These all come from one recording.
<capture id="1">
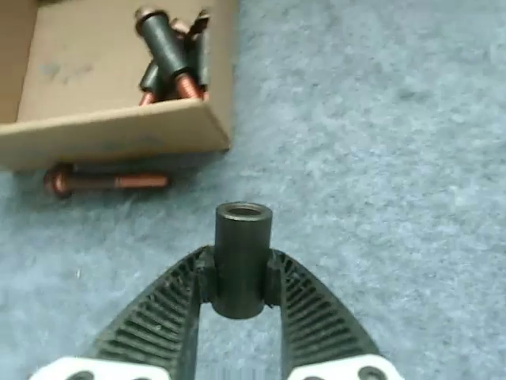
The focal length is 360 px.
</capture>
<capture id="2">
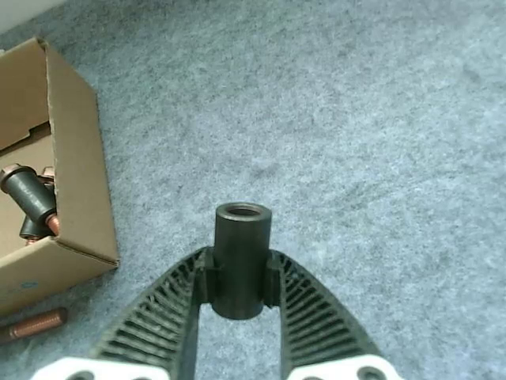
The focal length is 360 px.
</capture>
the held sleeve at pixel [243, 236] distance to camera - 10.8 centimeters.
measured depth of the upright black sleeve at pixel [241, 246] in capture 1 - 11.0 centimeters.
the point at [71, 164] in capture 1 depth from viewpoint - 21.7 centimeters.
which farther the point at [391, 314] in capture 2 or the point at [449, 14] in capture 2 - The point at [449, 14] in capture 2.
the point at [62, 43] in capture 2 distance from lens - 31.6 centimeters.
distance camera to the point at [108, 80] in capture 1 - 23.2 centimeters.
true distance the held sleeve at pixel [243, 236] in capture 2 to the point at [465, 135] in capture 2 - 14.0 centimeters.
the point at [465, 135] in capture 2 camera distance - 18.3 centimeters.
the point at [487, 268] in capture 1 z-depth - 16.1 centimeters.
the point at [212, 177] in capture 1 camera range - 20.1 centimeters.
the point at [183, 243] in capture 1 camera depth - 19.5 centimeters.
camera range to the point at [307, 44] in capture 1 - 21.1 centimeters.
